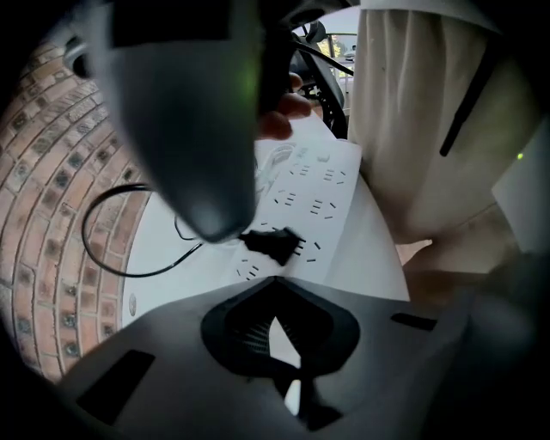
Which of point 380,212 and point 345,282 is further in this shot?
point 380,212

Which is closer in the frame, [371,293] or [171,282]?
[371,293]

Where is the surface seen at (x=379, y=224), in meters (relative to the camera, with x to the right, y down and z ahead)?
(0.131, 0.011, 0.139)

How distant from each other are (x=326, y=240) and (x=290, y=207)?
0.053m

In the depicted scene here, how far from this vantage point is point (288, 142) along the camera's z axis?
263mm

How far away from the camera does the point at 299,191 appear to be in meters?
0.152

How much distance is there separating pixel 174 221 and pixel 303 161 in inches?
11.40

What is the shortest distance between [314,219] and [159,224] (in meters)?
0.362

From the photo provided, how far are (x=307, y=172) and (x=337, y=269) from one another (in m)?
0.123

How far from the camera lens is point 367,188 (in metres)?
0.166

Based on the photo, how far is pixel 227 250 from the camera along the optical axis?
7.06 inches

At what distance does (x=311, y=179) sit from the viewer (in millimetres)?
154

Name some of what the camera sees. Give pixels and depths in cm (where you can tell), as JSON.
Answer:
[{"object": "black plug", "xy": [272, 244]}, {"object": "white power strip", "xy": [314, 192], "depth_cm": 14.5}]

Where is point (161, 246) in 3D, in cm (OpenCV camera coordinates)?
(-25.3, 6.8, 22.8)

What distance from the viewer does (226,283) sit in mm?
122

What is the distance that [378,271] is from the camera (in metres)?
0.117

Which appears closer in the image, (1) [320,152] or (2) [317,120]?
(1) [320,152]

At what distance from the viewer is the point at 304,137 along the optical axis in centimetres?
25.8
